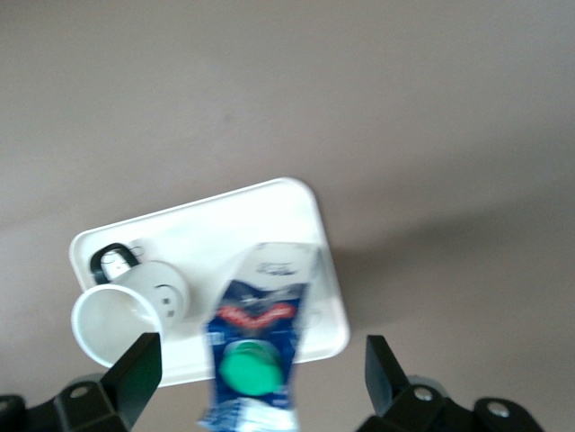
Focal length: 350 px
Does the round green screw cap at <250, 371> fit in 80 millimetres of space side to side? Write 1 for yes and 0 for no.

1

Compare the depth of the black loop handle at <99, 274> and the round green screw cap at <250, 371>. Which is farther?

the black loop handle

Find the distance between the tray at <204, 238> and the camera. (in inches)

16.1 inches

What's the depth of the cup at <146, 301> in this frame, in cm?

35.0 centimetres

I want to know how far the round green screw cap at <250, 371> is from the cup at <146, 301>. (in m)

0.181 metres

